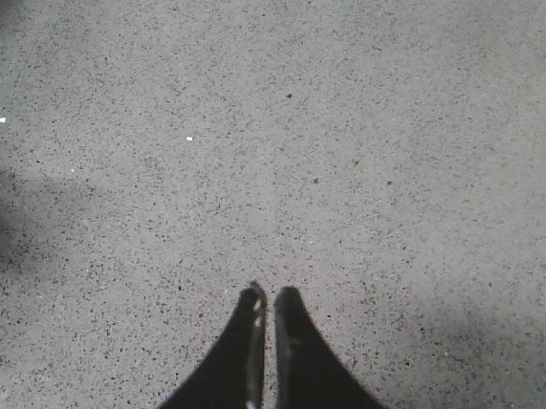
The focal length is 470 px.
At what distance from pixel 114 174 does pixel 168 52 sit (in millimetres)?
142

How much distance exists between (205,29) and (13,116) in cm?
20.2

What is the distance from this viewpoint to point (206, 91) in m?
0.439

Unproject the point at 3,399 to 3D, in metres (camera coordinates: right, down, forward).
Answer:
(-0.189, 0.137, 0.331)

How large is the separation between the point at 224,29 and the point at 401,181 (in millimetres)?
237

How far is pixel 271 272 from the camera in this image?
36.0cm

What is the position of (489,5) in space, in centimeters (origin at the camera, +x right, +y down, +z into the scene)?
(21.3, -19.6, 46.4)

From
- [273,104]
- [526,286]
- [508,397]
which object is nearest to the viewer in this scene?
[508,397]

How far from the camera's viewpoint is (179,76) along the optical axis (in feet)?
1.472

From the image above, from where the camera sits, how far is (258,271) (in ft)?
1.185

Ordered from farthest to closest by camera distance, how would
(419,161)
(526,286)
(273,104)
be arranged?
(273,104), (419,161), (526,286)

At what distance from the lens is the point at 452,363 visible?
0.326 m

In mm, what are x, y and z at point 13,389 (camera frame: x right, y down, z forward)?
(-183, 131, 334)

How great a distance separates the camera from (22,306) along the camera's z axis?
1.179 ft

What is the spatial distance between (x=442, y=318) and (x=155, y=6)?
0.409 metres

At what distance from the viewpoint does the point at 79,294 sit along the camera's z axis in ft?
1.184

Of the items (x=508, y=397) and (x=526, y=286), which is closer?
(x=508, y=397)

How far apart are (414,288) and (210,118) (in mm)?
227

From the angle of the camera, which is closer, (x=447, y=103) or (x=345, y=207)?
(x=345, y=207)

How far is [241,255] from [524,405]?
0.710 ft

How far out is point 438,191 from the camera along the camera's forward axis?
382 millimetres

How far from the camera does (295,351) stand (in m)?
0.085

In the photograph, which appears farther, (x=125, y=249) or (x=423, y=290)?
(x=125, y=249)
